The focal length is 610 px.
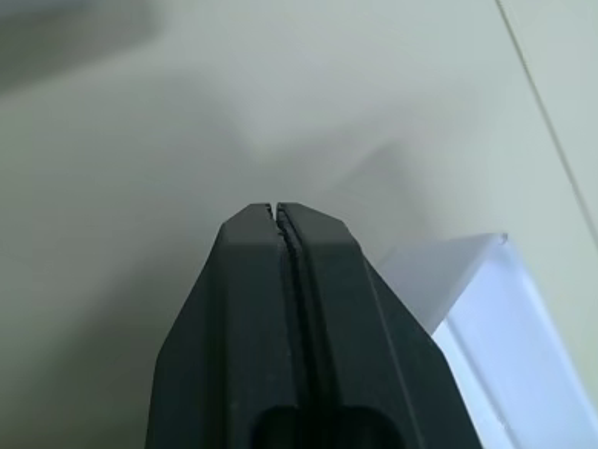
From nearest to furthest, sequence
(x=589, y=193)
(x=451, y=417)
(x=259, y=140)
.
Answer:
1. (x=451, y=417)
2. (x=259, y=140)
3. (x=589, y=193)

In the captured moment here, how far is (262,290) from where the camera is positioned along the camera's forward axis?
6.9cm

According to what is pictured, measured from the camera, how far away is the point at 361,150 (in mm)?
153

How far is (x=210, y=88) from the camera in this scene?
4.89 inches

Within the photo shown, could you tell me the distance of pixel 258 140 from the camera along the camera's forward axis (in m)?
0.13

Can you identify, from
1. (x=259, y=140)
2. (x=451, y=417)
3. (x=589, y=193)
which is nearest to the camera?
(x=451, y=417)

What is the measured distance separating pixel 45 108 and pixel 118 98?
0.048 feet

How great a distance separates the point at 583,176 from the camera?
238 millimetres

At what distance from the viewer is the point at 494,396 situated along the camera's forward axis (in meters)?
0.17

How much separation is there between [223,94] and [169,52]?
0.01 metres

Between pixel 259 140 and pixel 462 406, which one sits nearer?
pixel 462 406

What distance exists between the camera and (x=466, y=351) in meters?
0.16

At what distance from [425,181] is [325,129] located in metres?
0.04

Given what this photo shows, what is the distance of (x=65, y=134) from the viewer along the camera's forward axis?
0.10 meters

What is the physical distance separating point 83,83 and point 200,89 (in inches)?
1.02

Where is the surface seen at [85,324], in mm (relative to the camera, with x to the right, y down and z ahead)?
(-35, 16, 96)

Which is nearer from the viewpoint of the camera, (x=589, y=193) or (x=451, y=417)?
(x=451, y=417)

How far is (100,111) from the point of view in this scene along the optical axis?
0.11 metres

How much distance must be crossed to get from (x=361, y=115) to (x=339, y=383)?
4.12 inches

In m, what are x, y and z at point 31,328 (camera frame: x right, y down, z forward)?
(-0.042, 0.016, 0.091)

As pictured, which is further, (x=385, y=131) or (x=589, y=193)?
(x=589, y=193)

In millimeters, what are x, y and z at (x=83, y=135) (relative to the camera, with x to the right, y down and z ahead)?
(-38, -16, 103)
